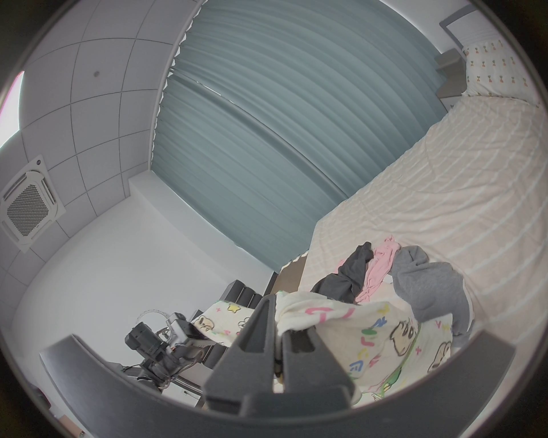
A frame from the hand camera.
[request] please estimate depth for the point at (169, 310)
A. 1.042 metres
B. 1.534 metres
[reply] B
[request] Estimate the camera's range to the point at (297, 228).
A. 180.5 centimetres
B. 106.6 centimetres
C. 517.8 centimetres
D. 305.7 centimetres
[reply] A
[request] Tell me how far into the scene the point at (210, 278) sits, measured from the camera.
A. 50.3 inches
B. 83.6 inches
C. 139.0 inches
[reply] B
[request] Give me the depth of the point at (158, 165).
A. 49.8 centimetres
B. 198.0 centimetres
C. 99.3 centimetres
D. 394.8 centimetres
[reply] B
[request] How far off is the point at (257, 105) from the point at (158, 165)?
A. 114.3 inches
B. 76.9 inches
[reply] B
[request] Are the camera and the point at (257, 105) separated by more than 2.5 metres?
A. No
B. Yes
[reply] A
